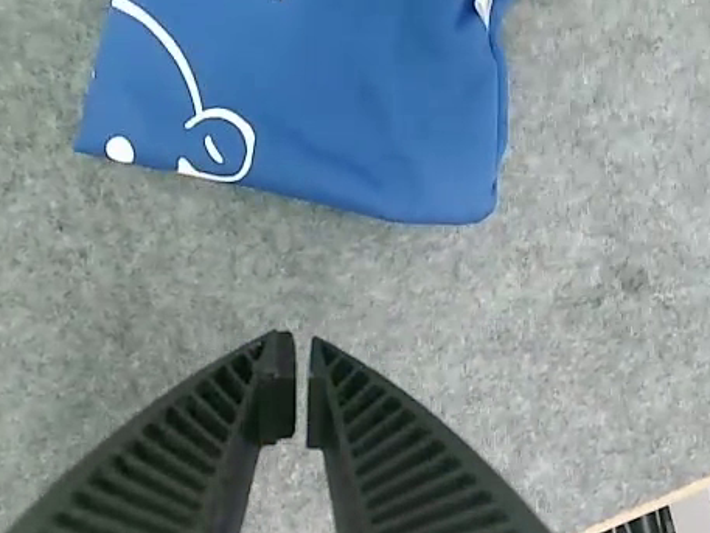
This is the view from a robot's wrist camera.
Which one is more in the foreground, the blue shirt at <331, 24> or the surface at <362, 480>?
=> the surface at <362, 480>
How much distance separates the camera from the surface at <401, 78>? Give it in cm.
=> 24.9 cm
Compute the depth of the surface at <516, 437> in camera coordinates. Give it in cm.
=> 30.8 cm
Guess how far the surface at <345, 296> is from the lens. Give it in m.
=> 0.284 m
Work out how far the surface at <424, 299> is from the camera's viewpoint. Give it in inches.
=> 11.5 in
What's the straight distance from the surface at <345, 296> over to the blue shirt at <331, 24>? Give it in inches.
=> 4.1 in
